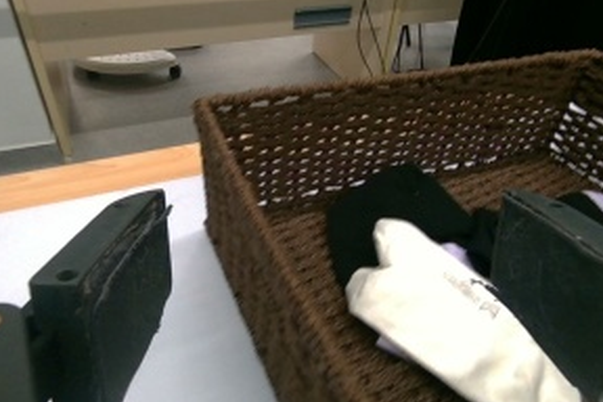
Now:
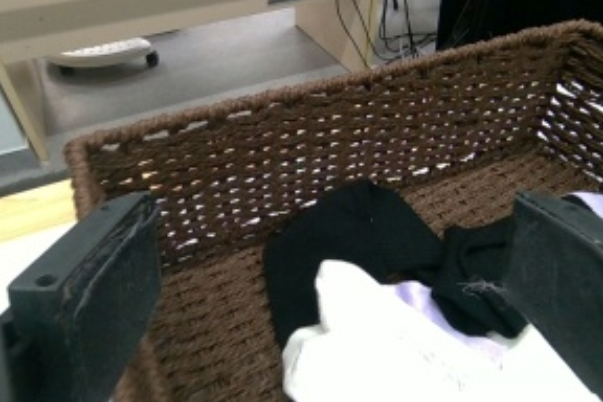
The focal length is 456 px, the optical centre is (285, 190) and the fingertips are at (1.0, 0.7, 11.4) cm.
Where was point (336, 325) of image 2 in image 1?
[393, 263]
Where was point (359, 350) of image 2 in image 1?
[413, 282]
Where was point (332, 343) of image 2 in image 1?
[391, 278]
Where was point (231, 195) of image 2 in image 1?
[301, 165]
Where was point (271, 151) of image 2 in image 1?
[339, 130]
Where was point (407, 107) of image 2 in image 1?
[448, 107]
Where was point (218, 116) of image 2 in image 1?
[307, 94]
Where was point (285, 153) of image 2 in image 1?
[349, 134]
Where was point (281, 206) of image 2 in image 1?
[336, 182]
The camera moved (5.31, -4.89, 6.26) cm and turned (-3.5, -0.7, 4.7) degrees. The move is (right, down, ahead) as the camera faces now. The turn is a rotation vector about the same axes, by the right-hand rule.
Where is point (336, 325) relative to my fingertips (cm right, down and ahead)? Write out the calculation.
In image 1: (393, 263)
Lens distortion: small
Without the rotation = (393, 263) rotated by (3.5, 0.7, -4.7) degrees = (403, 226)
Shift in y = 226 - 325 = -99 px
Pixels from centre = 226 - 190 = 36 px
Depth = (focal length * move down - pixels from centre * move ahead) / shift = (456 * (-4.89) - 36 * 6.26) / (-99) = (-2229.84 - 225.36) / (-99) = -2455.2 / (-99) = 24.8 cm
Right of the camera = (x - centre x) * depth / focal length = (336 - 285) * 24.8 / 456 = 2.8 cm
Down from the camera = (y - centre y) * depth / focal length = (325 - 190) * 24.8 / 456 = 7.3 cm
Offset = (right, down, depth) - fingertips = (2.8, 7.3, 24.8) - (1.0, 0.7, 11.4) = (1.8, 6.6, 13.4) cm
If I closed now, would that point be between the fingertips? no
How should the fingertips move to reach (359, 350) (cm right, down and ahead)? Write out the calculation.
In image 1: (413, 282)
Lens distortion: small
Without the rotation = (413, 282) rotated by (3.5, 0.7, -4.7) degrees = (424, 243)
Shift in y = 243 - 350 = -107 px
Pixels from centre = 243 - 190 = 53 px
Depth = (focal length * move down - pixels from centre * move ahead) / shift = (456 * (-4.89) - 53 * 6.26) / (-107) = (-2229.84 - 331.78) / (-107) = -2561.62 / (-107) = 23.9 cm
Right of the camera = (x - centre x) * depth / focal length = (359 - 285) * 23.9 / 456 = 3.9 cm
Down from the camera = (y - centre y) * depth / focal length = (350 - 190) * 23.9 / 456 = 8.4 cm
Offset = (right, down, depth) - fingertips = (3.9, 8.4, 23.9) - (1.0, 0.7, 11.4) = (2.9, 7.7, 12.5) cm
If I closed now, would that point be between the fingertips? no
